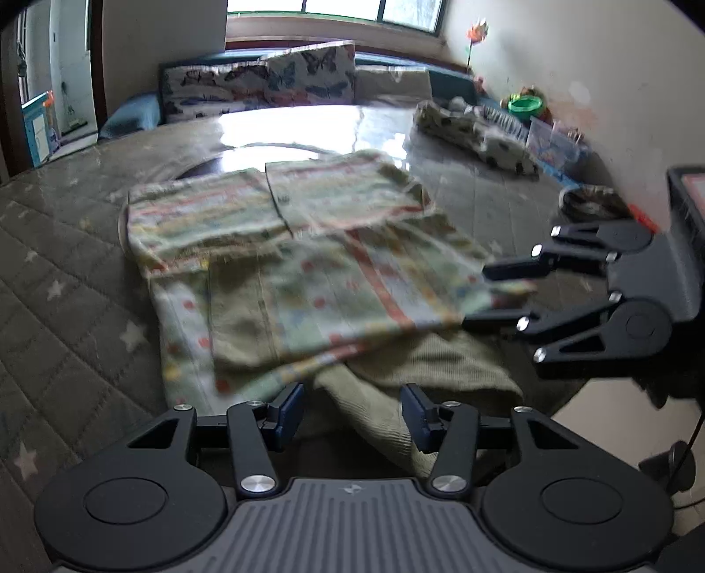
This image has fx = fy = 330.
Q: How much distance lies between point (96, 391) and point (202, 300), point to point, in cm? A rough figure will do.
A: 10 cm
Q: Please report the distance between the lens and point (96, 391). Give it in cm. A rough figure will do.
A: 16 cm
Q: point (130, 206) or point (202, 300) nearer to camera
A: Point (202, 300)
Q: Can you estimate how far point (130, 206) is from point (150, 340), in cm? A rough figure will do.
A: 19 cm
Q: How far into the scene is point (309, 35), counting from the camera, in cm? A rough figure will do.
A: 193 cm
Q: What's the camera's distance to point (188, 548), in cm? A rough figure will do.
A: 4 cm
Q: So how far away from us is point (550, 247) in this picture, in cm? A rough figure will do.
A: 21 cm
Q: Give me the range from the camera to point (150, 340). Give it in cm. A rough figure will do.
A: 19 cm
